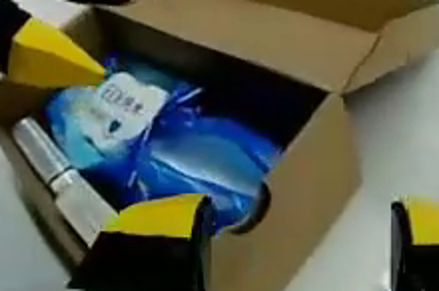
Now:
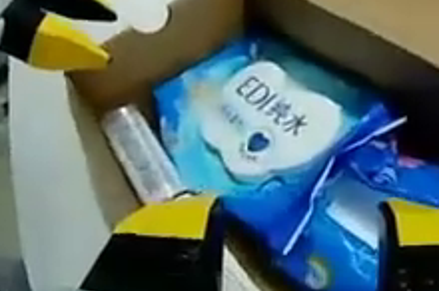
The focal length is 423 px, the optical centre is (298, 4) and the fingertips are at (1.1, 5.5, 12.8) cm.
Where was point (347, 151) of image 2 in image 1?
[161, 114]
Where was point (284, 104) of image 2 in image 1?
[130, 98]
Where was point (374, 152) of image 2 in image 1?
[183, 115]
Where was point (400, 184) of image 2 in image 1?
[196, 131]
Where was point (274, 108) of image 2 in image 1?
[125, 102]
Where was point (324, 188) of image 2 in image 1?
[147, 141]
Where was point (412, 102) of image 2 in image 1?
[207, 79]
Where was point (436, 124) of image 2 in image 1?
[226, 92]
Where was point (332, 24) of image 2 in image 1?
[159, 38]
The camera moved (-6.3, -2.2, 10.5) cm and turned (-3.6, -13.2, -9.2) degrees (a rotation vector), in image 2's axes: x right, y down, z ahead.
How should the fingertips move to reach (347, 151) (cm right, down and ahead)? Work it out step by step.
Same point in image 1: (161, 114)
Lens distortion: too large to triangulate
Depth by eye ~ 19.3 cm
Right of the camera ~ 2.3 cm
Down from the camera ~ 7.0 cm
From the fingertips = (right, down, depth) - fingertips = (2.3, 7.0, 19.3) - (1.1, 5.5, 12.8) = (1.2, 1.5, 6.5) cm
Would the fingertips close on that exact spot? no
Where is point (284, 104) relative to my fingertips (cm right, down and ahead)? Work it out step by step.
Same point in image 1: (130, 98)
Lens distortion: too large to triangulate
Depth by eye ~ 25.7 cm
Right of the camera = (x - centre x) * depth / focal length = (284 - 298) * 25.7 / 423 = -0.9 cm
Down from the camera = (y - centre y) * depth / focal length = (104 - 4) * 25.7 / 423 = 6.1 cm
From the fingertips = (right, down, depth) - fingertips = (-0.9, 6.1, 25.7) - (1.1, 5.5, 12.8) = (-2.0, 0.6, 12.9) cm
Would the fingertips close on that exact spot? no
